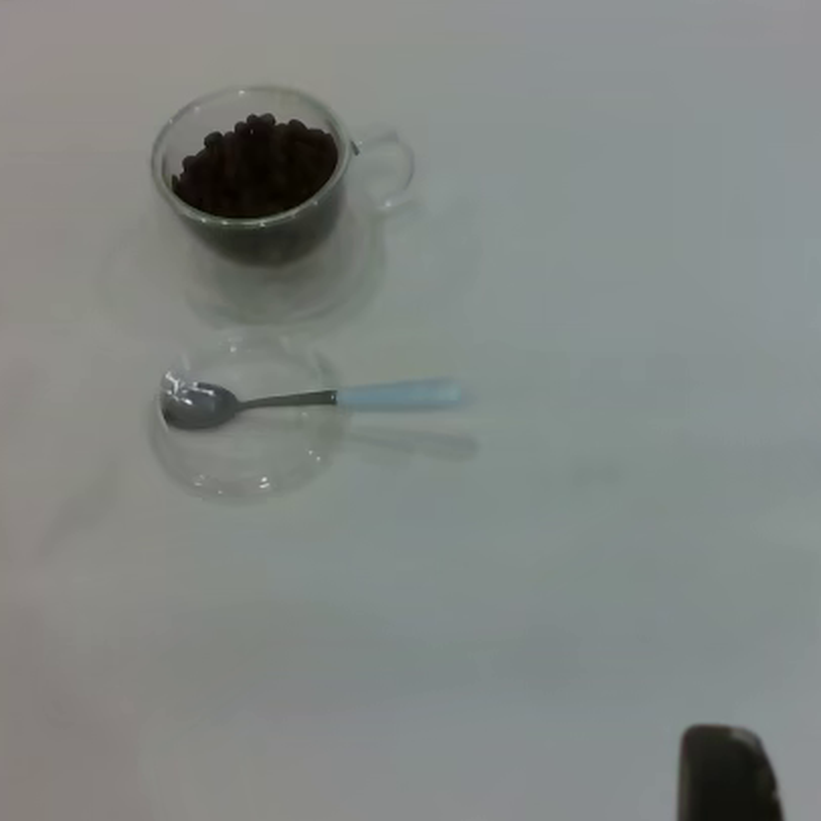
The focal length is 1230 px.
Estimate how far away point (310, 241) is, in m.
0.564
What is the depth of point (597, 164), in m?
0.646
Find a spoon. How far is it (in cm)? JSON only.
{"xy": [195, 405], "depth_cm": 56.3}
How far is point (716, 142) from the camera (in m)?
0.653
